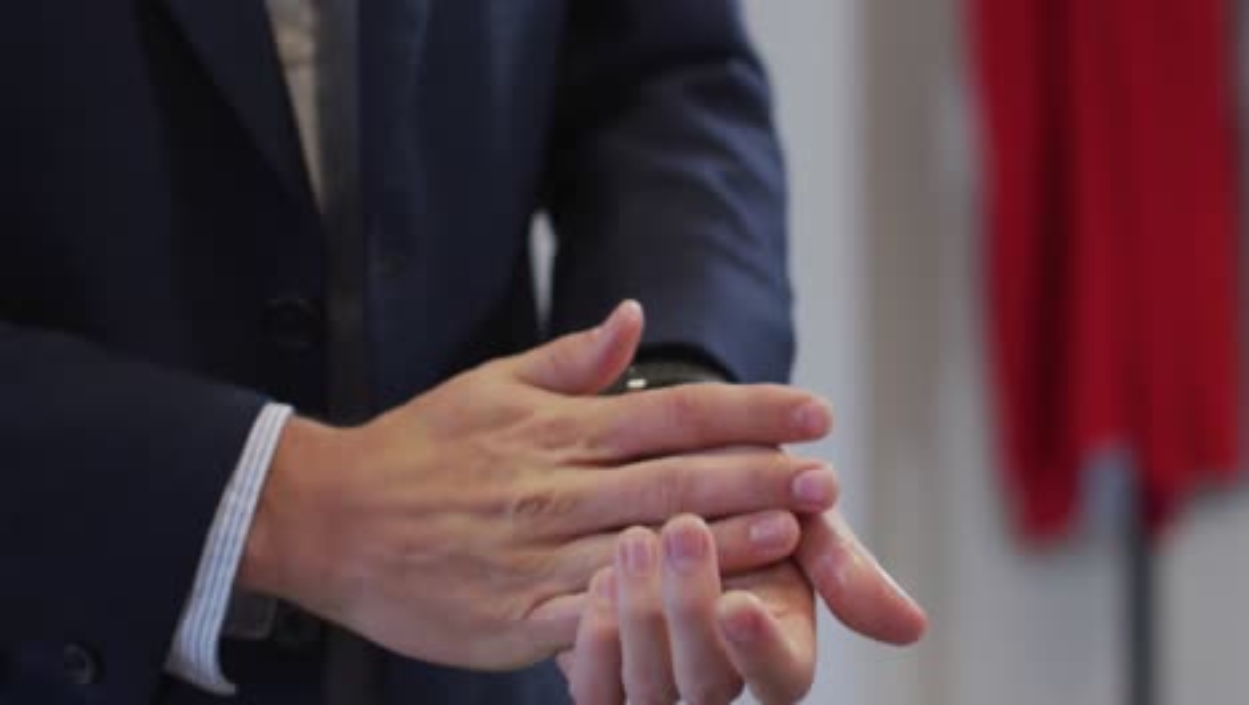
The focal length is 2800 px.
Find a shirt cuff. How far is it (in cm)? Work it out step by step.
Location: (222, 559)
Edge pixels: (188, 682), (270, 404)
Apparent span = √((270 − 188)² + (682 − 404)²) = 290 px
Physical span ≈ 9.2 cm
Depth = focal length × physical span / apparent span = 2800 × 9.2 / 290 = 88.8 cm
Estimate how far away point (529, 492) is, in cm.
86.8
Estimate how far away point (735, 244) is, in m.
1.001
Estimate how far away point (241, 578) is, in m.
0.893
